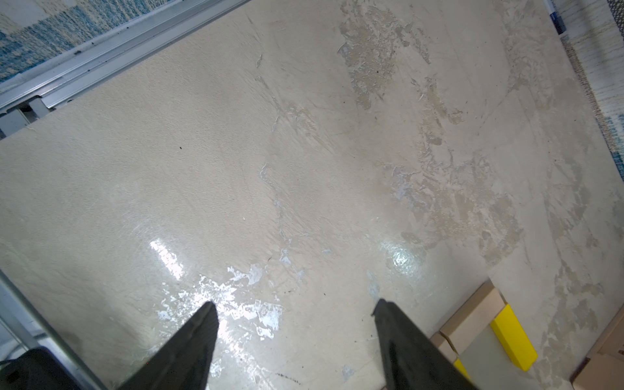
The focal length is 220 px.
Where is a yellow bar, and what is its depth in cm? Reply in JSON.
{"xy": [505, 325], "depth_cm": 28.5}
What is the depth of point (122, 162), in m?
0.203
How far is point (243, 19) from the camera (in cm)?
23.1
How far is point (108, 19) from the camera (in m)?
0.229
